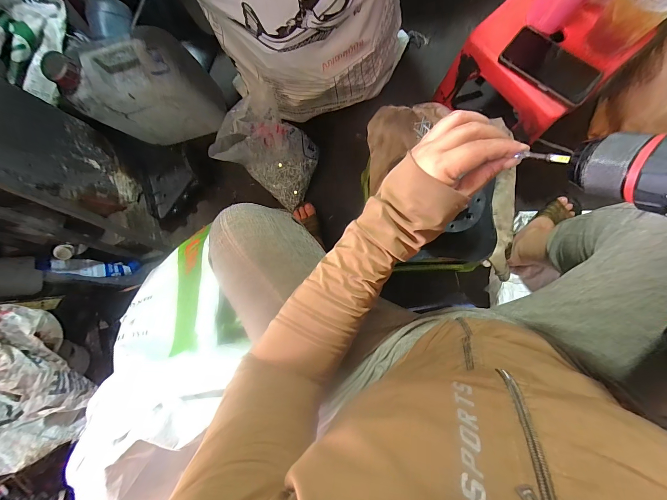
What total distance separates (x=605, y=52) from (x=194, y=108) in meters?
0.820

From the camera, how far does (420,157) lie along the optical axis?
243 mm

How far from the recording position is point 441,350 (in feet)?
0.998

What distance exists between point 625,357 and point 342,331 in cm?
32.6

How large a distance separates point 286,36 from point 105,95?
1.298 feet

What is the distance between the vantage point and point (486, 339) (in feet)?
0.970

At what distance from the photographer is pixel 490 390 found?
193 millimetres

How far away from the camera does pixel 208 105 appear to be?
27.86 inches

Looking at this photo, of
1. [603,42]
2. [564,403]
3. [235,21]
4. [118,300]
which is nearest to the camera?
[564,403]

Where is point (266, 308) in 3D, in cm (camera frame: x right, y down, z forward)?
(-7.9, 6.9, 34.2)

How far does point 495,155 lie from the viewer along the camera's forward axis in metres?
0.233

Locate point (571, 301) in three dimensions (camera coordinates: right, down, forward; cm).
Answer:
(31.0, 6.7, 37.8)

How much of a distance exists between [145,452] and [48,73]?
71.8 centimetres

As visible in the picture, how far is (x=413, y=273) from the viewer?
0.790 metres

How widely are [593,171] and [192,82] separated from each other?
726 millimetres

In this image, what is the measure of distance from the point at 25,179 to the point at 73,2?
60.7 cm

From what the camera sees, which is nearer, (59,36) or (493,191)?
(493,191)

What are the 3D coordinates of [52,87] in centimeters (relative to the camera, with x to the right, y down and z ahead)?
(-60.8, -35.2, 62.7)

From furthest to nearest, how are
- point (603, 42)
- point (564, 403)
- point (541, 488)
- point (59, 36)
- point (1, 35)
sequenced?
point (59, 36) > point (1, 35) > point (603, 42) > point (564, 403) > point (541, 488)

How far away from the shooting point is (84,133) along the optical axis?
0.673 m

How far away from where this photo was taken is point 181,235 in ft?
2.772

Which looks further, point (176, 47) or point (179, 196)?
point (179, 196)

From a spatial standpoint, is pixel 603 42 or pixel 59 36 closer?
pixel 603 42
